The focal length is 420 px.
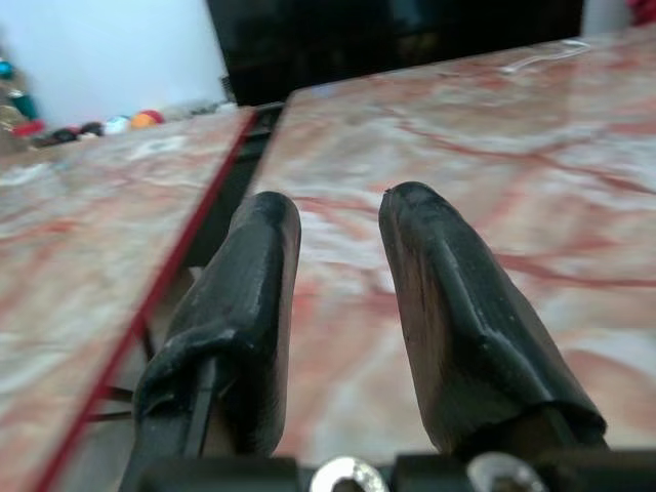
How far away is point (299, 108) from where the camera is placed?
82.4 cm

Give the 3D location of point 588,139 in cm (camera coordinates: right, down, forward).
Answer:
(26.6, -10.3, 42.3)

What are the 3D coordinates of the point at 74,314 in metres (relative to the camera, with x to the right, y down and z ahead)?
(-0.215, 0.062, 0.350)

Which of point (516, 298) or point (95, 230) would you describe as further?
point (95, 230)

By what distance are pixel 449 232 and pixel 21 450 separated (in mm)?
292

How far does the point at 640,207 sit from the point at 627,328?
0.440 feet

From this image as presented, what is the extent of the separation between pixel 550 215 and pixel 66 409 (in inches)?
14.67

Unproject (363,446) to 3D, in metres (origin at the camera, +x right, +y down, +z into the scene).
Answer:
(0.017, 0.099, 0.200)

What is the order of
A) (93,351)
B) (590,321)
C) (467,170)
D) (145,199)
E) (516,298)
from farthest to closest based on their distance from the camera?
(145,199)
(467,170)
(93,351)
(590,321)
(516,298)

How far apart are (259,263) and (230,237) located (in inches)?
0.45

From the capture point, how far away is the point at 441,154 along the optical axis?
462 mm

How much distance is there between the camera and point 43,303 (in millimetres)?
374

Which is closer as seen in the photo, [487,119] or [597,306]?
[597,306]

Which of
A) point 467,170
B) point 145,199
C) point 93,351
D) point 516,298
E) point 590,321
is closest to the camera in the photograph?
point 516,298

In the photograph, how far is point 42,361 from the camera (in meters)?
0.307

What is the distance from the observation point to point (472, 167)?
1.386 ft

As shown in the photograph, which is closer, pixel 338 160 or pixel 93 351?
pixel 93 351

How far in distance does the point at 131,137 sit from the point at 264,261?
94.1 cm

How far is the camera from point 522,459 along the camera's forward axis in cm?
6.8

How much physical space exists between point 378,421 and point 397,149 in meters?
0.361

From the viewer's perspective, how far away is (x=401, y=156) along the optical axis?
1.581ft

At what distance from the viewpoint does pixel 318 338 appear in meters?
0.264

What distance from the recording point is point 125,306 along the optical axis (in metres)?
0.346
